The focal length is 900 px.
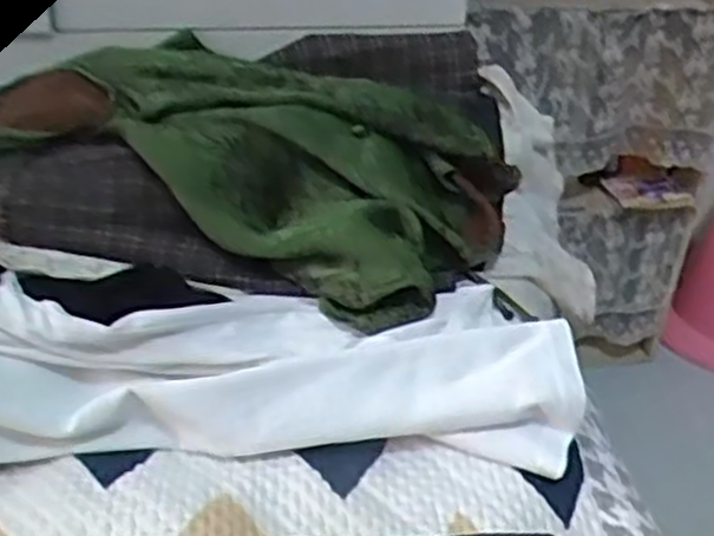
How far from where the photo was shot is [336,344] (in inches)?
24.26

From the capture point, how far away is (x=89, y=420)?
0.57 metres

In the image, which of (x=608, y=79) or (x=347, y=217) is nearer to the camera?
(x=347, y=217)

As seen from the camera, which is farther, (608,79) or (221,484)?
(608,79)

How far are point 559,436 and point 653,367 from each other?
3.668 ft

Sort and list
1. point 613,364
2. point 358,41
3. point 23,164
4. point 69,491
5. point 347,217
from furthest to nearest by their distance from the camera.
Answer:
1. point 613,364
2. point 358,41
3. point 23,164
4. point 347,217
5. point 69,491

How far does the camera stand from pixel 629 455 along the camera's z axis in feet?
5.36

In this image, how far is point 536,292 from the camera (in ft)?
2.54

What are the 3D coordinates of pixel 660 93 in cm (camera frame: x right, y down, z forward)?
(44.6, -25.6, 134.0)

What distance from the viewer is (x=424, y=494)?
56.8 cm

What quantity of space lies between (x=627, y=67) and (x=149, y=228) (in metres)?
0.85

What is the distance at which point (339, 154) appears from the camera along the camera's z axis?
2.317ft

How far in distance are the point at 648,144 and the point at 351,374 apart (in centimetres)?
99.0

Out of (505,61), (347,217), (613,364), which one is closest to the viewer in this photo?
(347,217)

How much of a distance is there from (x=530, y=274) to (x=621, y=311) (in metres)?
0.86

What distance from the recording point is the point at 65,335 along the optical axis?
0.56 m

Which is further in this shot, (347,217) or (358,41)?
(358,41)

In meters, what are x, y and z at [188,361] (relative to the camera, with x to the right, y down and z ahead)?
(-0.111, 0.062, 0.593)

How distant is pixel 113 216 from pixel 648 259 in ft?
3.44

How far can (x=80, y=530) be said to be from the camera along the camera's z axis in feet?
1.69

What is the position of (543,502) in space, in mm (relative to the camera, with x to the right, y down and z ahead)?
(119, 150, 581)

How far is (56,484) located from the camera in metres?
0.54

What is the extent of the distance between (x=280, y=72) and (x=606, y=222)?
2.636 feet
